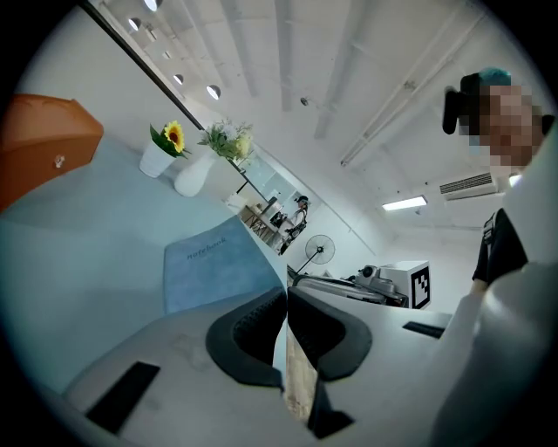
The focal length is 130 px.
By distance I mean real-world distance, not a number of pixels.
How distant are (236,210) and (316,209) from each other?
9.299ft

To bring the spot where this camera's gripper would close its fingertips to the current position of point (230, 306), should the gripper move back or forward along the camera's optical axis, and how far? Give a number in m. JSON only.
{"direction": "back", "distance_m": 0.041}

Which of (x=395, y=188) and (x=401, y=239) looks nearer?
(x=395, y=188)

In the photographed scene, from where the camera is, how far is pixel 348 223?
143.48 inches

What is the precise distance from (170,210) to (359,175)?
4384 mm

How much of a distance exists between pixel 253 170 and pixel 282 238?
108.76 inches

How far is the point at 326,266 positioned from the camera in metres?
3.63

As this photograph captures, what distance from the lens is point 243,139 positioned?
453mm

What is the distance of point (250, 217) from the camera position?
2.10 metres

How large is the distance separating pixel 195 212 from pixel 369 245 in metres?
4.46

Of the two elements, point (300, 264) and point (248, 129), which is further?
point (300, 264)

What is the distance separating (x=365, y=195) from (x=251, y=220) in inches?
139.98

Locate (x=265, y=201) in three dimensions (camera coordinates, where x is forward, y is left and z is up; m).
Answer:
(2.687, 0.328, 0.441)

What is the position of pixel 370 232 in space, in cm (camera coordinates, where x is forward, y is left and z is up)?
(362.6, -277.8, -31.5)

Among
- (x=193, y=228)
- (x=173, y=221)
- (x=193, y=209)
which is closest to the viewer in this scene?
(x=173, y=221)

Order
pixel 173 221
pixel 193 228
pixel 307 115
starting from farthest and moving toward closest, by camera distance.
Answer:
1. pixel 307 115
2. pixel 193 228
3. pixel 173 221

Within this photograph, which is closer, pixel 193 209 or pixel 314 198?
pixel 193 209

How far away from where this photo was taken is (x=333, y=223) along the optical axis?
12.124ft

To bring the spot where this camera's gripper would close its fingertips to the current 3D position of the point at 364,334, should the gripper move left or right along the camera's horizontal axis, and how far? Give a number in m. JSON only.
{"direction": "right", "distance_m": 0.028}

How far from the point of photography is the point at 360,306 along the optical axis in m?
0.07

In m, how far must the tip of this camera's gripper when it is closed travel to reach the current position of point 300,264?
3.74

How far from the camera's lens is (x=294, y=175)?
3.71 m

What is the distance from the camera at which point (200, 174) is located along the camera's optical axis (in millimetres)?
432

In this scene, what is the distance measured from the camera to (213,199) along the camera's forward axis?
2.353 feet

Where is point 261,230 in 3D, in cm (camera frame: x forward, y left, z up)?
(314.4, 46.7, -20.3)

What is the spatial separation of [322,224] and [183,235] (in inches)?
146.19

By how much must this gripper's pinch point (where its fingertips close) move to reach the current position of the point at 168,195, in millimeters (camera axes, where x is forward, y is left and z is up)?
(225, 361, 137)
